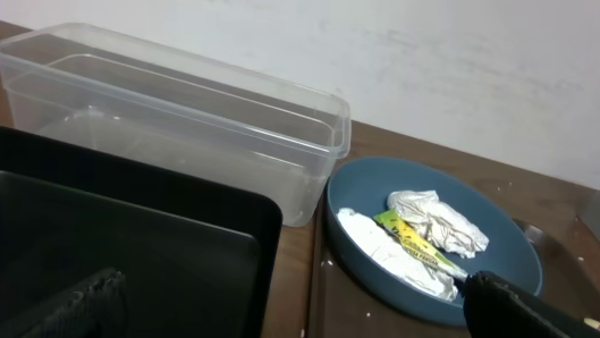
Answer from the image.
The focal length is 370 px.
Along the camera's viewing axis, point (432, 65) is 56.1 centimetres out.
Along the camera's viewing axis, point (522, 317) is 7.4 centimetres out.
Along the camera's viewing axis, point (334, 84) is 59.1 centimetres out.
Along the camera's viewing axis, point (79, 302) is 7.5 centimetres out.
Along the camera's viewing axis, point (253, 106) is 42.0 centimetres out.
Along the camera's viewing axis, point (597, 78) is 55.0 centimetres out.
